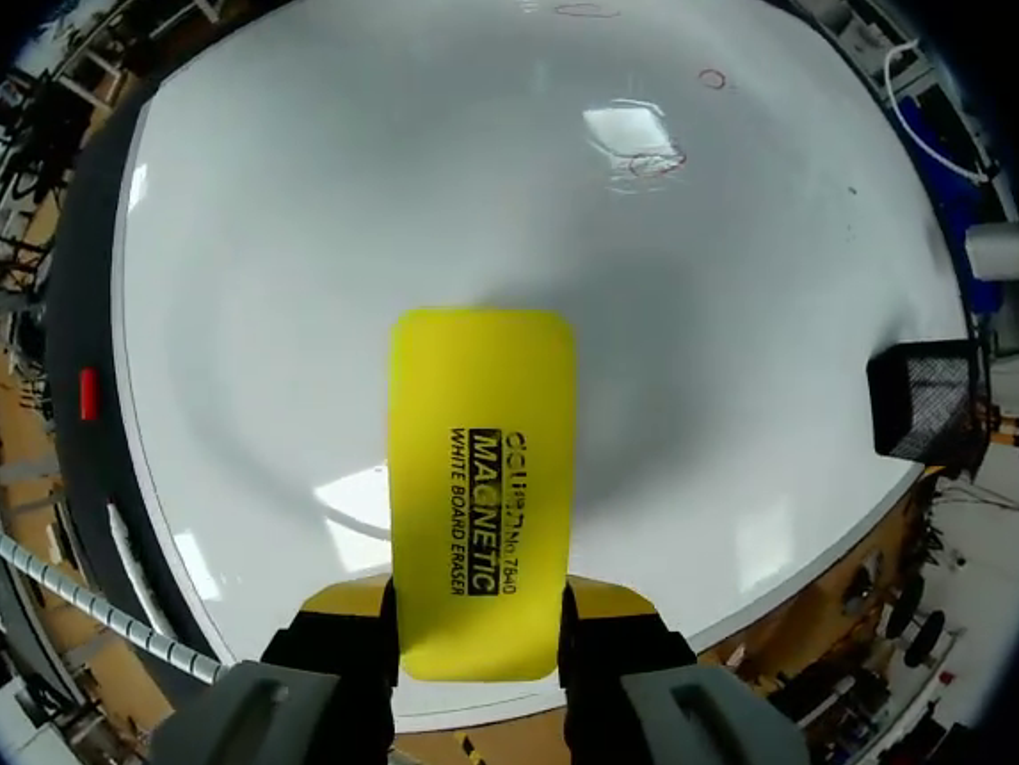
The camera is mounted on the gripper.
Looking at the picture, what's the actual width of the yellow eraser? Reply in plain English. Answer: About 4.3 cm, judging by the image.
Depth reading at the yellow eraser? Reply in plain English. Answer: Approximately 8.8 cm.
